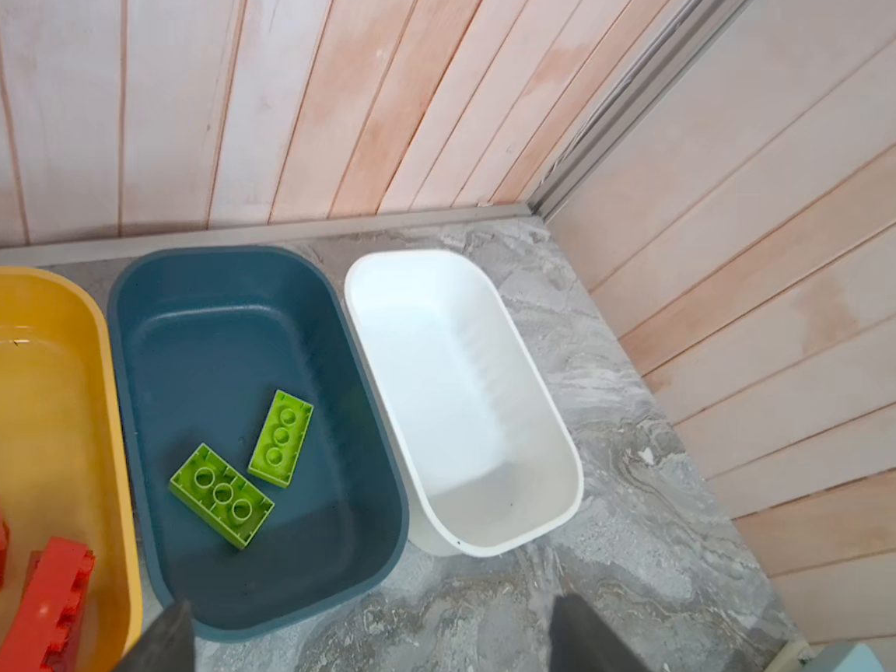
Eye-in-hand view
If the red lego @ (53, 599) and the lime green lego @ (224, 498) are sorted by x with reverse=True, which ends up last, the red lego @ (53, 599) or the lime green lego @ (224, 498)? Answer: the red lego
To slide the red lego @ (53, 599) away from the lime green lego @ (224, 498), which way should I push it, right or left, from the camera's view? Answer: left
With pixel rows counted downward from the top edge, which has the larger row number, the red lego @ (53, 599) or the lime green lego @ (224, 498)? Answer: the red lego
